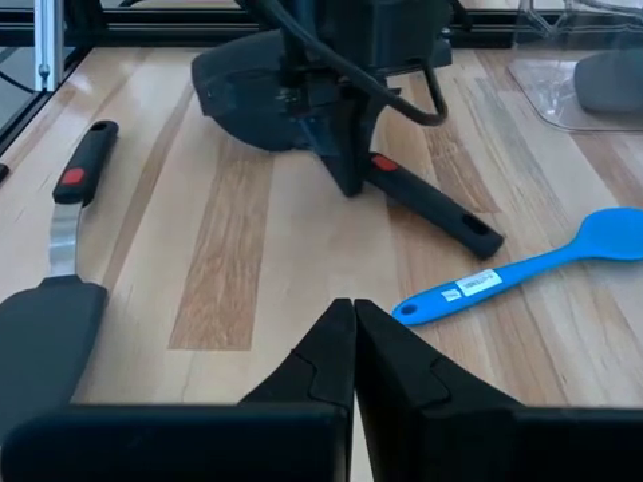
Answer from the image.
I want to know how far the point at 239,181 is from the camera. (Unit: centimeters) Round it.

It's about 34 cm away.

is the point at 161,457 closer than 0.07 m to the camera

yes

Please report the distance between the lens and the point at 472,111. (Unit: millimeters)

I'd say 419 mm.

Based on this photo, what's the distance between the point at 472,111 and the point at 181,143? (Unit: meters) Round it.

Close to 0.27 m.

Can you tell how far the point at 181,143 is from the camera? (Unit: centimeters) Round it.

Around 38 cm.

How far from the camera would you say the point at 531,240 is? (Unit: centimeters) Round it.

That's 30 cm.

